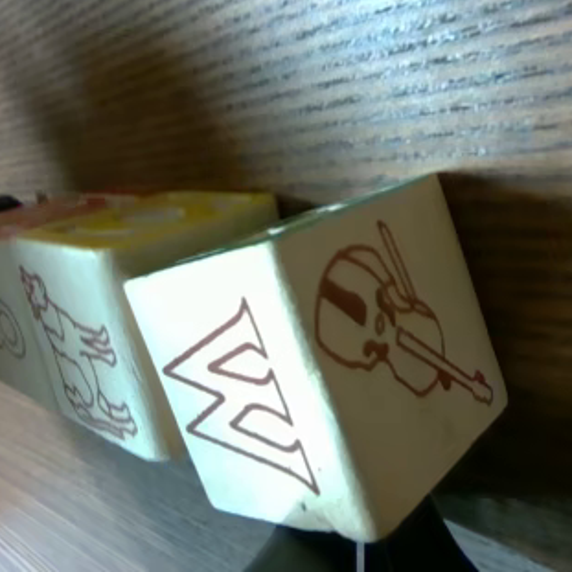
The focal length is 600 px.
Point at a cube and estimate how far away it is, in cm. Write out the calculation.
Location: (315, 331)
Edges: (278, 226), (392, 529)
Span in pixels = sqrt((392 - 278)^2 + (529 - 226)^2) = 324 px
Actual span ≈ 3.2 cm
Depth = focal length * actual span / span in pixels = 600 * 3.2 / 324 = 5.9 cm
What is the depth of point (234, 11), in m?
0.087
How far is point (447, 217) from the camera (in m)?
0.071
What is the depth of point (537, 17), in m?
0.061
